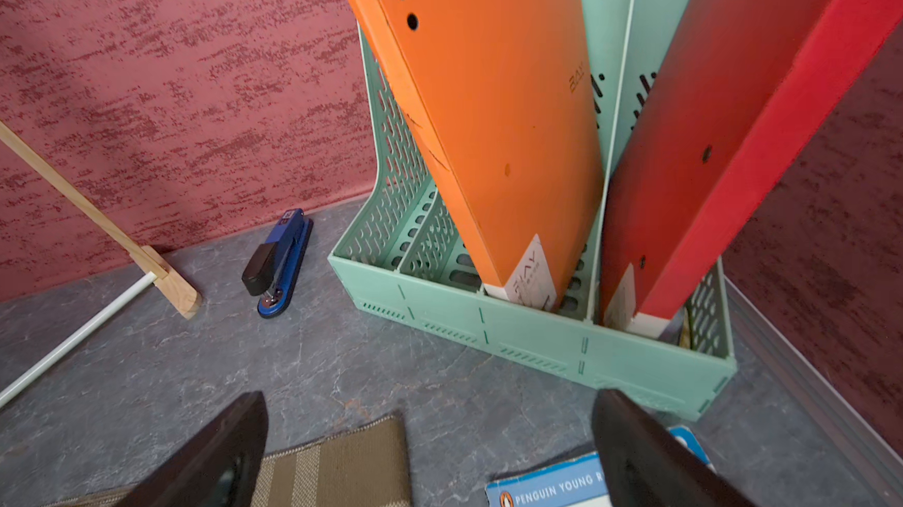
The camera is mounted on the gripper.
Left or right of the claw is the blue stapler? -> left
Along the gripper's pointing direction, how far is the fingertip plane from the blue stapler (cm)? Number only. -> 28.7
